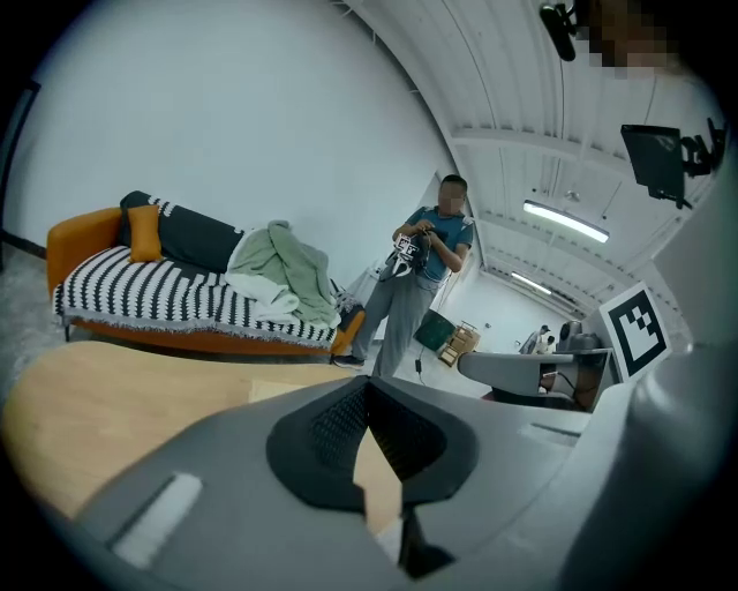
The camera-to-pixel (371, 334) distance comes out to 130.4 centimeters.
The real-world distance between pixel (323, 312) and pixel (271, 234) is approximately 59.5 centimeters.
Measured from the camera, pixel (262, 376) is 40.1 centimeters away.
